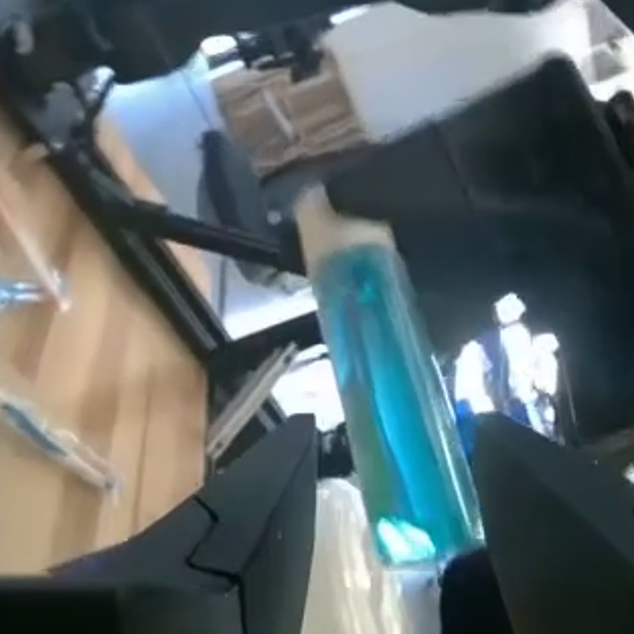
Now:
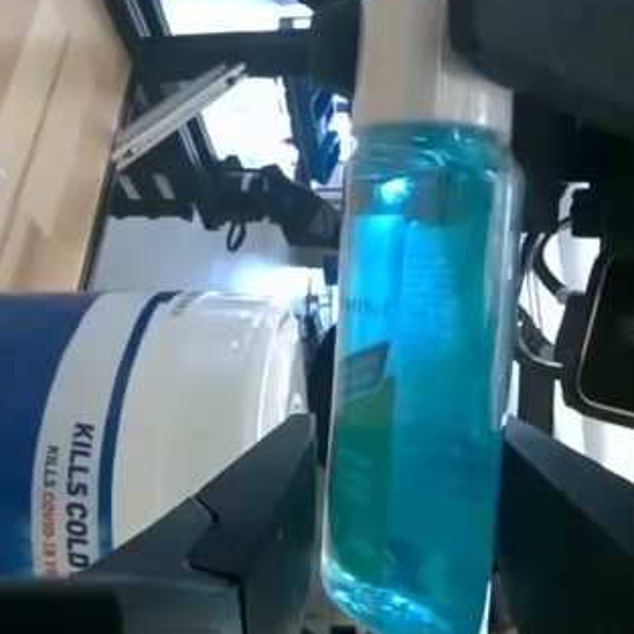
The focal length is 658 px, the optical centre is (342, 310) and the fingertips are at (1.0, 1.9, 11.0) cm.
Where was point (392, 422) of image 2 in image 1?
[387, 444]
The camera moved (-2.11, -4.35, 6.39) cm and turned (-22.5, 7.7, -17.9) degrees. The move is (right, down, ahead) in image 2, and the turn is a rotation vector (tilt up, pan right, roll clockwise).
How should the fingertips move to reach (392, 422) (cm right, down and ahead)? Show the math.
Same point in image 1: (387, 444)
Lens distortion: small
With the camera's turn undone = (387, 444) rotated by (22.5, -7.7, 17.9) degrees = (296, 179)
Shift in y = 179 − 422 = -243 px
Pixels from centre = 179 − 310 = -131 px
Depth = (focal length × move down − pixels from centre × move ahead) / shift = (658 × (-4.35) − (-131) × 6.39) / (-243) = (-2862.3 − (-837.09)) / (-243) = -2025.21 / (-243) = 8.3 cm
Right of the camera = (x − centre x) × depth / focal length = (392 − 342) × 8.3 / 658 = 0.6 cm
Down from the camera = (y − centre y) × depth / focal length = (422 − 310) × 8.3 / 658 = 1.4 cm
Offset = (right, down, depth) − fingertips = (0.6, 1.4, 8.3) − (1.0, 1.9, 11.0) = (-0.4, -0.5, -2.7) cm
Between the fingers? maybe
